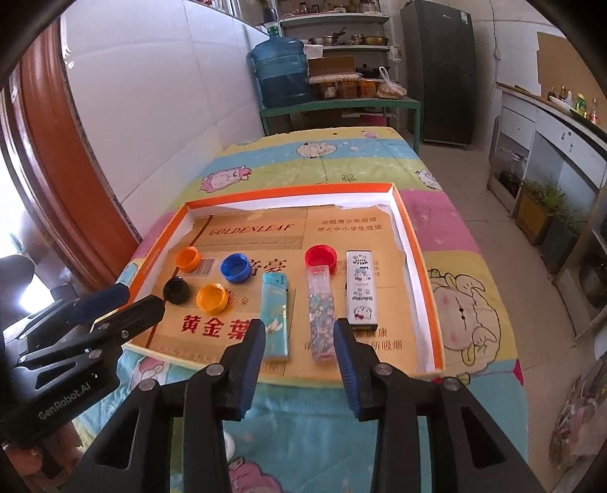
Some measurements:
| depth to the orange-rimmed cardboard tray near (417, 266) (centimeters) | 18.5 |
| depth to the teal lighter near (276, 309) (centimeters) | 19.0 |
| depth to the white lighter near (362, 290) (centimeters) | 18.9 |
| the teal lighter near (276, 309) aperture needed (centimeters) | 2.3 |
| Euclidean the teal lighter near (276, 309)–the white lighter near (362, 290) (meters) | 0.074 |
